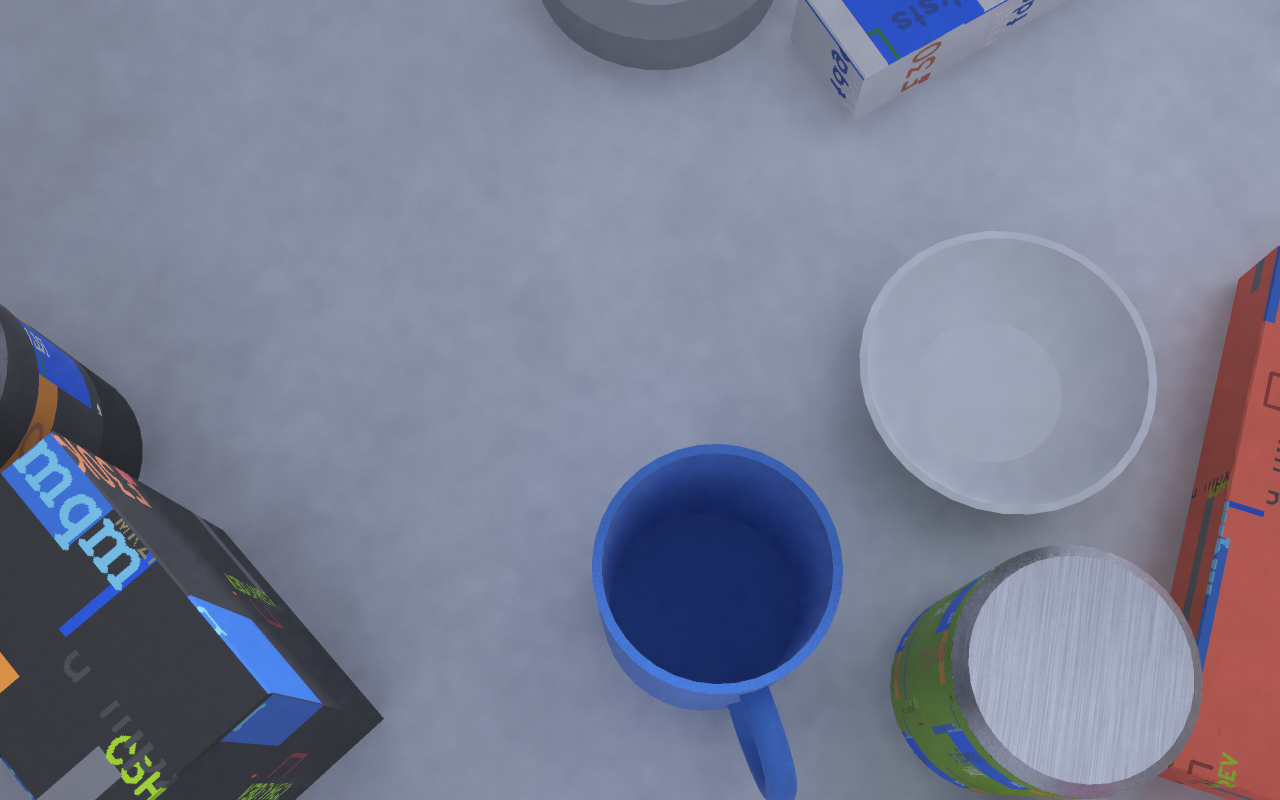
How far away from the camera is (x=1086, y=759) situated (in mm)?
382

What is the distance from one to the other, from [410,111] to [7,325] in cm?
20.1

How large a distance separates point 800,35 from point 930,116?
0.07m

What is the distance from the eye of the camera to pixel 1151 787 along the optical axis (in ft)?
1.59

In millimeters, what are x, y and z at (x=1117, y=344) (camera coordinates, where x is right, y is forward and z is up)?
(183, 508, 21)

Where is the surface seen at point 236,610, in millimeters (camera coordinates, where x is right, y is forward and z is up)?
(-120, 395, -63)

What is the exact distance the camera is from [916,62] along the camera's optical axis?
53.9cm

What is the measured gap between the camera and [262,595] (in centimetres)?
46.6

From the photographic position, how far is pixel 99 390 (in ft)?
1.61

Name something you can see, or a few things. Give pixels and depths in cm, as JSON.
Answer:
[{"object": "bowl", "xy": [1008, 372], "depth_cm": 52.5}]

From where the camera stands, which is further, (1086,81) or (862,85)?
(1086,81)

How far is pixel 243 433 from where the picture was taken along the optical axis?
52.3cm

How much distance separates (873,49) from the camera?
0.53 meters

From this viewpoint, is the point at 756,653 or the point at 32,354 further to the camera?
the point at 756,653

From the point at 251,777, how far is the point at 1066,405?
0.33 metres

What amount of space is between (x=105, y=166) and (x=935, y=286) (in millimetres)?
345

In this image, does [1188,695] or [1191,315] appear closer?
[1188,695]

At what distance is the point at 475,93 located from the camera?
22.18 inches
